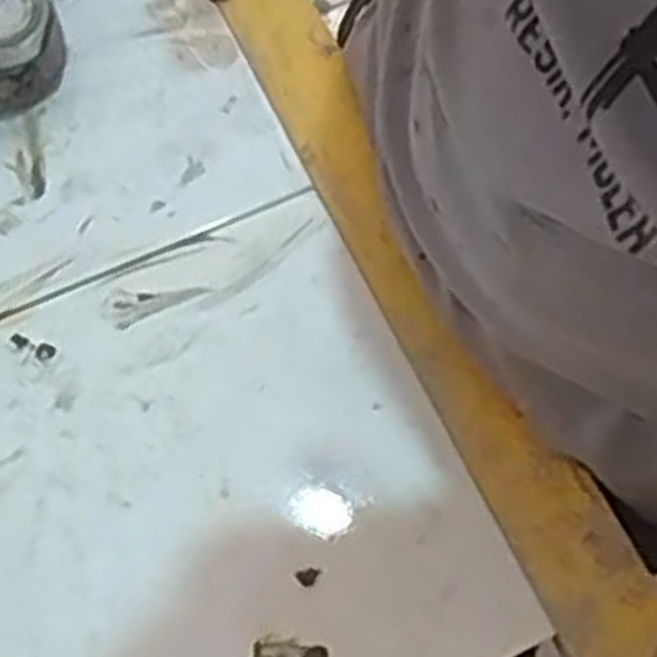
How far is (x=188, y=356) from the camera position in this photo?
1.753ft

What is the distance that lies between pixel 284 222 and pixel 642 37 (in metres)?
0.29

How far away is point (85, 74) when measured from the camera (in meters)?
0.60

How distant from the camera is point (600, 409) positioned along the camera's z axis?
1.541ft

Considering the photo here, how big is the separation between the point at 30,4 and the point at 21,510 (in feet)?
0.88

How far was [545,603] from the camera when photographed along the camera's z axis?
492 mm

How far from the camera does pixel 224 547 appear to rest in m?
0.50

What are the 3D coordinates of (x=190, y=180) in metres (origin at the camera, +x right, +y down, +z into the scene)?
(-0.075, -0.080, 0.573)

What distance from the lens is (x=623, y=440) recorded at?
0.47 metres

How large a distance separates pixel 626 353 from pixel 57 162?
1.094ft

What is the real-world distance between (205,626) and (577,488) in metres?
0.18

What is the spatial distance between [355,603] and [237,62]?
0.992 ft

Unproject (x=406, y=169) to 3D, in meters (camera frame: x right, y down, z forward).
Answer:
(0.032, -0.066, 0.443)

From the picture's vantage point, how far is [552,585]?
0.49 meters

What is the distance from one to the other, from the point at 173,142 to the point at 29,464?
191 millimetres

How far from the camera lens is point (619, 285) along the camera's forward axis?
0.34 meters

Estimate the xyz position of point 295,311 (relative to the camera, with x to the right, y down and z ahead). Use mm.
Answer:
(-17, -9, 546)

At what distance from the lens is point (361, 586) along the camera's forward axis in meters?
0.49
